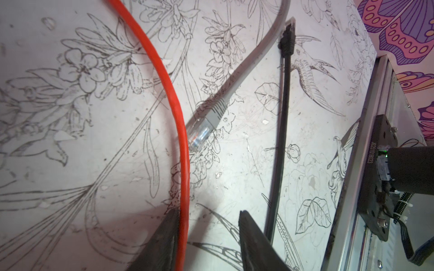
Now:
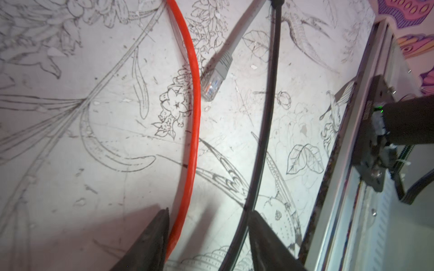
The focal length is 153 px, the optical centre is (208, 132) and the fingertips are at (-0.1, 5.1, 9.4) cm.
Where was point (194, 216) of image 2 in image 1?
out of view
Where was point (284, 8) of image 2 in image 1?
[294, 56]
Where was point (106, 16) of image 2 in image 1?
[119, 88]
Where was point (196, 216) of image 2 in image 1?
out of view
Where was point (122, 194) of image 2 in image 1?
out of view
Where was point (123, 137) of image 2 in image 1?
[131, 222]
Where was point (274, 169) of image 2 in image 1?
[283, 231]
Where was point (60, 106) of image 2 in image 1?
[65, 198]
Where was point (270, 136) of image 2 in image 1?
[280, 195]
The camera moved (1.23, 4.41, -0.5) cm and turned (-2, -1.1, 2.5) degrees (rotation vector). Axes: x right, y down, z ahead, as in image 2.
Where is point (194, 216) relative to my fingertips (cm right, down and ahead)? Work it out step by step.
In image 1: out of view, so can't triangulate
Depth ~ 10.8 cm
Right of the camera ~ -0.9 cm
Down from the camera ~ 5.6 cm
From the fingertips = (right, down, depth) - fingertips = (-0.9, 5.6, 10.8) - (-0.1, 5.1, 9.4) = (-0.8, 0.5, 1.4) cm
If I closed now, would that point be between the fingertips? maybe
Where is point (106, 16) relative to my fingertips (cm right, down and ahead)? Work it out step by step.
In image 1: (119, 88)
Lens distortion: small
With the camera's turn undone = (119, 88) rotated by (2, 1.1, -2.5) degrees = (120, 87)
Disparity in y = 87 - 16 = 71 px
Pixels from centre = 87 - 132 = -45 px
Depth = (focal length * move down - pixels from centre * move ahead) / disparity = (153 * 4.41 - (-45) * (-0.5)) / 71 = (674.73 - 22.5) / 71 = 652.23 / 71 = 9.2 cm
Right of the camera ~ -6.1 cm
Down from the camera ~ -6.5 cm
From the fingertips = (right, down, depth) - fingertips = (-6.1, -6.5, 9.2) - (-0.1, 5.1, 9.4) = (-6.0, -11.6, -0.2) cm
If I closed now, would that point be between the fingertips? no
